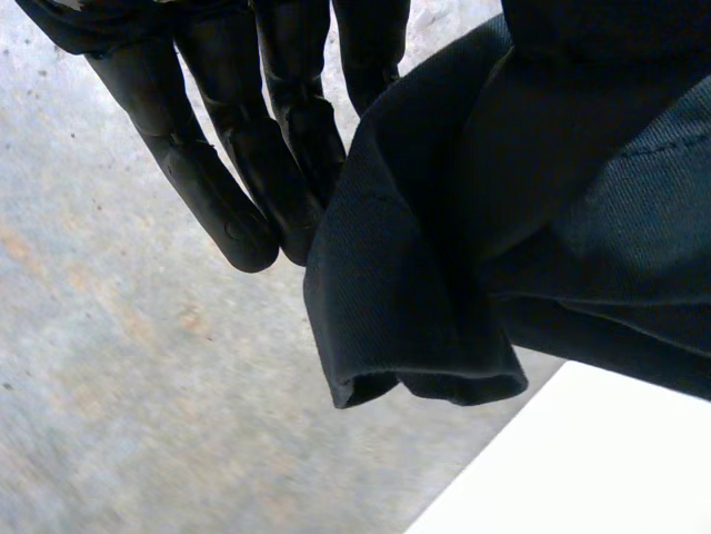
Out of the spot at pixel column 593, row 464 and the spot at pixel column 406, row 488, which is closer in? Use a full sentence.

For the spot at pixel column 593, row 464 versus the spot at pixel column 406, row 488, closer to the camera is the spot at pixel column 593, row 464.

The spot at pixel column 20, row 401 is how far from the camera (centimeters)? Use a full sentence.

Along the camera's viewing axis, the spot at pixel column 20, row 401 is 48.2 cm out.

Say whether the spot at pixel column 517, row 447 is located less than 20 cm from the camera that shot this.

Nope

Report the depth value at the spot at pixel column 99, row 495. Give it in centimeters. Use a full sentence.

The distance between the lens and the spot at pixel column 99, row 495 is 49.7 cm.

